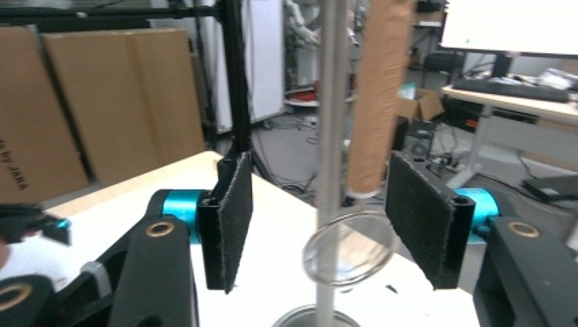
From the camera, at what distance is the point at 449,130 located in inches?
100.80

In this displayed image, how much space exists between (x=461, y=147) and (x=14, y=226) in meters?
2.538

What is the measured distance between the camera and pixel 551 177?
1835 mm

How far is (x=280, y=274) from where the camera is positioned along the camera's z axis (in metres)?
0.457

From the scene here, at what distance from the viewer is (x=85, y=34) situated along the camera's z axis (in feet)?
5.087

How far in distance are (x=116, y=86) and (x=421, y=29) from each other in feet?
9.188

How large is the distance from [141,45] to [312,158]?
1.319 metres

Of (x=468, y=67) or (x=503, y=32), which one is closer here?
(x=503, y=32)

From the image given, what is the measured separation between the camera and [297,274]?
17.96 inches

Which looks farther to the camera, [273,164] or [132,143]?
[273,164]

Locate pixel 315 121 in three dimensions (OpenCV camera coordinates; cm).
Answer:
(25.7, -39.4, 285.0)

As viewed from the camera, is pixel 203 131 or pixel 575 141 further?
pixel 203 131

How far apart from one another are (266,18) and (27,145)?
1785 millimetres

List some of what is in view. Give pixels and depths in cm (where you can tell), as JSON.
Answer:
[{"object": "stand", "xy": [331, 135], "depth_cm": 20.1}, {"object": "whisk", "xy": [349, 250]}]

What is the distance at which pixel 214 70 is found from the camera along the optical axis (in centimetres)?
151.7

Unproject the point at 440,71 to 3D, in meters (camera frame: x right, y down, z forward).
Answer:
(1.472, -0.886, 2.850)

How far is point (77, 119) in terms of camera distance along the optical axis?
5.280 ft

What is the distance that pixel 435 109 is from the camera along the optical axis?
256.7 centimetres
